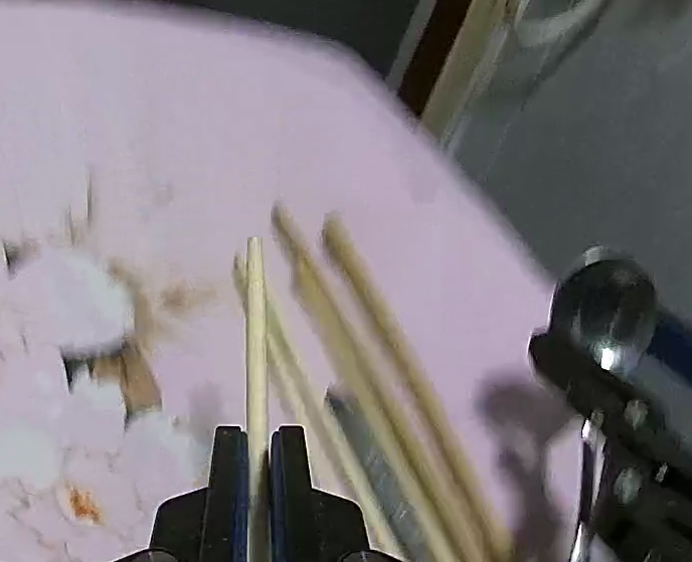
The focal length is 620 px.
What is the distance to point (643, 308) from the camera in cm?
19.1

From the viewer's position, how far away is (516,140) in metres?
1.050

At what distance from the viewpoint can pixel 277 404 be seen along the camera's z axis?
20.6 cm

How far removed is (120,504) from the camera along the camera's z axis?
6.17 inches

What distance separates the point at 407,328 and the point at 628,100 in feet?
2.540

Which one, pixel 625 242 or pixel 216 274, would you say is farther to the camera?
pixel 625 242

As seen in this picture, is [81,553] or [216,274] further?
[216,274]

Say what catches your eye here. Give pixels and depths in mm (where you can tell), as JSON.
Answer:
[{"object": "thin pale chopstick", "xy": [253, 335]}, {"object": "pink flowered cloth", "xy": [47, 134], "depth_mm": 260}]

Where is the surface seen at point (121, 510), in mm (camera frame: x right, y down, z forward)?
(-61, 65, 156)

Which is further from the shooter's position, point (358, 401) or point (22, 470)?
point (358, 401)

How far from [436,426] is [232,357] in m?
0.078

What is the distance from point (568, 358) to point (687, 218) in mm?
722

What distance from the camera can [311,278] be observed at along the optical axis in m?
0.253

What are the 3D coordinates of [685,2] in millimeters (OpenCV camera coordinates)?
(505, -393, 729)

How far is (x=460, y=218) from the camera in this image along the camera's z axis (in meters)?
0.338

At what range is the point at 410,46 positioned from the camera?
4.302 ft

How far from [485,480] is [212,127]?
219 mm

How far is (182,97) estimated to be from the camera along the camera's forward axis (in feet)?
1.067
